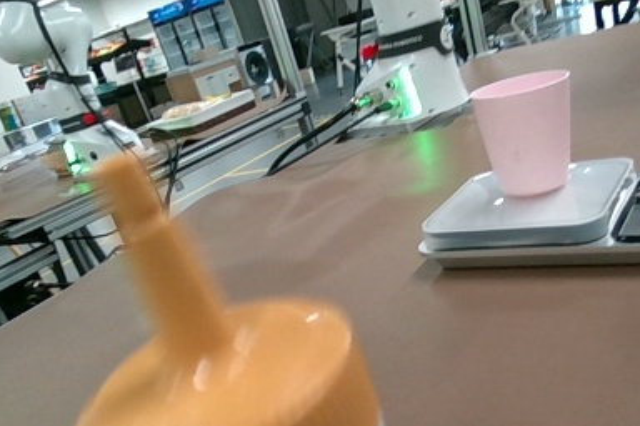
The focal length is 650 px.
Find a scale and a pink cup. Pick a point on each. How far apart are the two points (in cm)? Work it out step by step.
Scale: pixel (612, 217), depth ~ 46.6 cm
Pink cup: pixel (524, 112), depth ~ 46.9 cm
Difference across the image ~ 10.0 cm
Depth difference = 46.9 - 46.6 = 0.3 cm
Distance = sqrt(difference across the image**2 + depth difference**2) = sqrt(10.0**2 + 0.3**2) = 10.0 cm
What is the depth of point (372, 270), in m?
0.568
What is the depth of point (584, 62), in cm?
118.5
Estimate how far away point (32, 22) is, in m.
1.480
